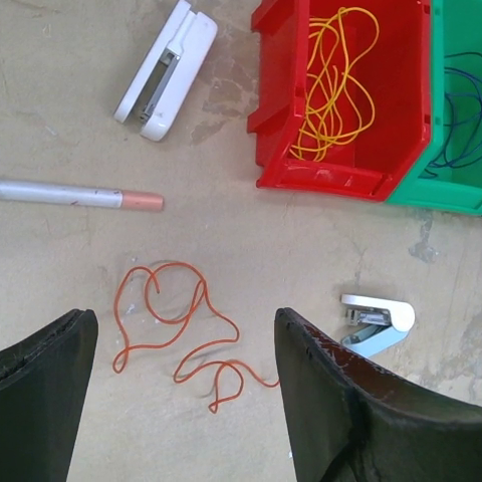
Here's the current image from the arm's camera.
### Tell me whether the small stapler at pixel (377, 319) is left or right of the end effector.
right

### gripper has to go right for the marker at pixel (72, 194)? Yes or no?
no

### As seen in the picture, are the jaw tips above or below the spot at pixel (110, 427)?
above

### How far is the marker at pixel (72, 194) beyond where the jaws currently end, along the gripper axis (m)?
0.148m

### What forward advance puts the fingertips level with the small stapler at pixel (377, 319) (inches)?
4.8in

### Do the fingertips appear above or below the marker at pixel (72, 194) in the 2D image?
below

